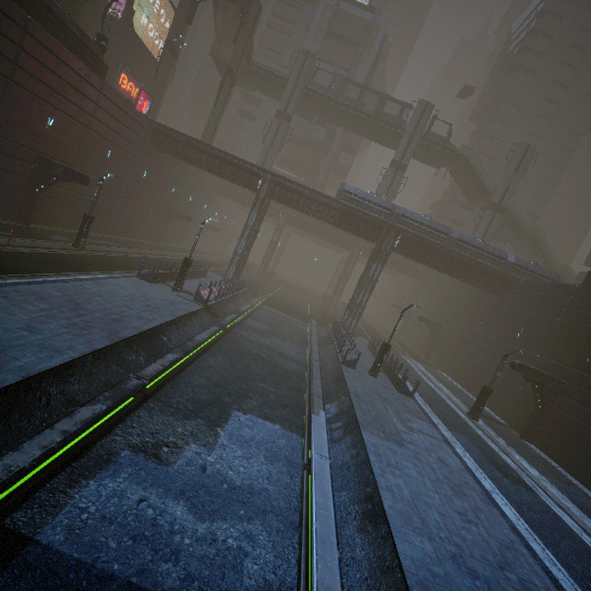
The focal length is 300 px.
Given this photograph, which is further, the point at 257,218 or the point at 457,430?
the point at 257,218

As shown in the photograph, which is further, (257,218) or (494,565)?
(257,218)

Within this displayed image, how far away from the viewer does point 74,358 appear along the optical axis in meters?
8.91

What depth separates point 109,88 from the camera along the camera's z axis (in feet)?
76.2

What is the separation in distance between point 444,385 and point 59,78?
38.2 metres

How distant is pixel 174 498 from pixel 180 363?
260 inches

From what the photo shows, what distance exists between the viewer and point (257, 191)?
101 feet

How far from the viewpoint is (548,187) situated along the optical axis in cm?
5225

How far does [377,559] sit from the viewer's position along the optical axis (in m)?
7.17

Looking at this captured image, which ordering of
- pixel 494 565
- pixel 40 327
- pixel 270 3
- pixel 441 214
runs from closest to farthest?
pixel 494 565
pixel 40 327
pixel 441 214
pixel 270 3

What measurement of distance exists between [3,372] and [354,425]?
11821 millimetres

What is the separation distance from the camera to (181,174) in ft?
126

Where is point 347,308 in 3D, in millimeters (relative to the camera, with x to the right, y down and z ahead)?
(5887, 1511, 33344)

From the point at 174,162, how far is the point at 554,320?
41.6 meters

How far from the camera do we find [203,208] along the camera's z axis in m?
49.6

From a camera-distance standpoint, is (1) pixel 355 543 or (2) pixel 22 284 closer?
(1) pixel 355 543

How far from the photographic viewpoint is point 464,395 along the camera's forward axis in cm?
2684

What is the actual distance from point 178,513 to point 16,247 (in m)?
17.0

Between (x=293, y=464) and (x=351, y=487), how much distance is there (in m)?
2.02

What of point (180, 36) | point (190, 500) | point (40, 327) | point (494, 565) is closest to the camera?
point (190, 500)

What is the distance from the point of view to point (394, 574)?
262 inches

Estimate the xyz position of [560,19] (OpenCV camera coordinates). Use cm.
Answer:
(4433, -4603, 4934)

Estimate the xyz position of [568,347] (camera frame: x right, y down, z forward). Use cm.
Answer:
(1964, 375, 2127)
